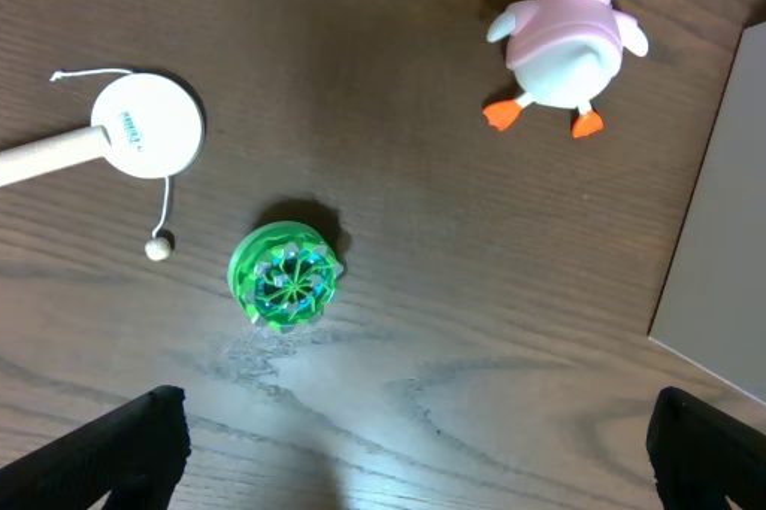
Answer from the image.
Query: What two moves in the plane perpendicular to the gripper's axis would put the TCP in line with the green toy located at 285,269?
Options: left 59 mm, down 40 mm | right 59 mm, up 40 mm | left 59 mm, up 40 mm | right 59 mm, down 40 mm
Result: left 59 mm, down 40 mm
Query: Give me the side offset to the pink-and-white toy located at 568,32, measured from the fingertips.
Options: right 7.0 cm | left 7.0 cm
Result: right 7.0 cm
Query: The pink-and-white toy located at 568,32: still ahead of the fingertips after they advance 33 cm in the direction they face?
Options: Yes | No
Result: No
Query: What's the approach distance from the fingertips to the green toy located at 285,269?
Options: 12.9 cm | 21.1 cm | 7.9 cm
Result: 12.9 cm
